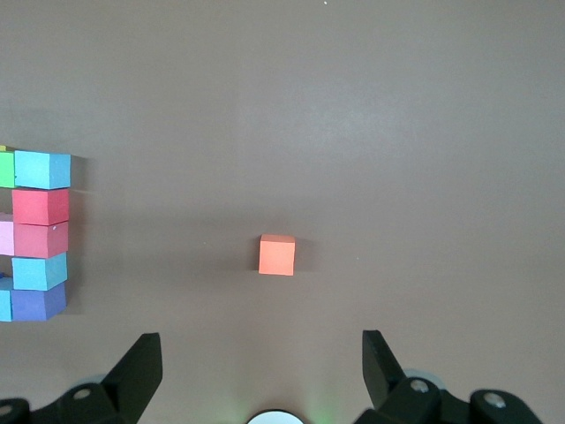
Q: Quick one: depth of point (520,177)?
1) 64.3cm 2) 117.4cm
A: 1
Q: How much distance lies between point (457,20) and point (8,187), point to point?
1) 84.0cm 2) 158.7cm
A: 1
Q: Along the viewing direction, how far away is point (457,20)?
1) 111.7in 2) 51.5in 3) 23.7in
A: 3
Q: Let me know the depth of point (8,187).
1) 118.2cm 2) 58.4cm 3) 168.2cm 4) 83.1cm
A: 2
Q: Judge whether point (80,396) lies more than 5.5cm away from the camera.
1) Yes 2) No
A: 1
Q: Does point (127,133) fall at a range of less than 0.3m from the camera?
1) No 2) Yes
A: 1
